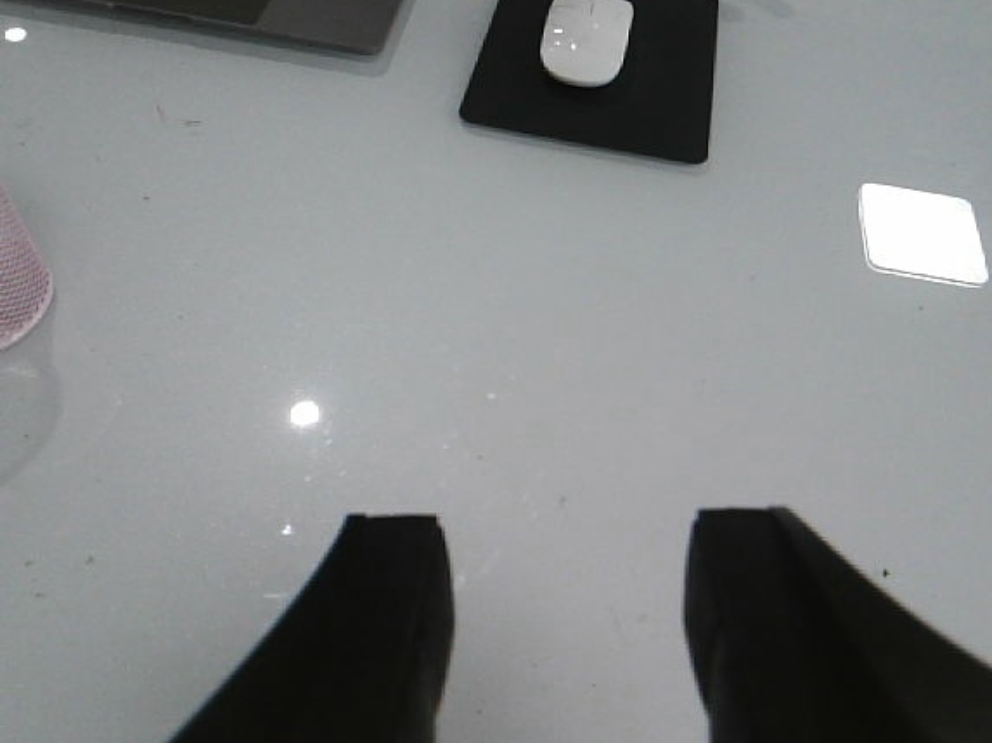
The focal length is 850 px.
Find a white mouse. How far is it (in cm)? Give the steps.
Pixel: (586, 32)
Edge pixels: (545, 30), (626, 47)
Size in the image = √((626 − 545)² + (47 − 30)²) = 83 px
Physical size ≈ 5.7 cm
Distance = focal length × physical size ÷ size in the image = 850 × 5.7 ÷ 83 = 58.4 cm
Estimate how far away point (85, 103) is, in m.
0.524
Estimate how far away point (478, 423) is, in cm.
41.6
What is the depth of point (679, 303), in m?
0.478
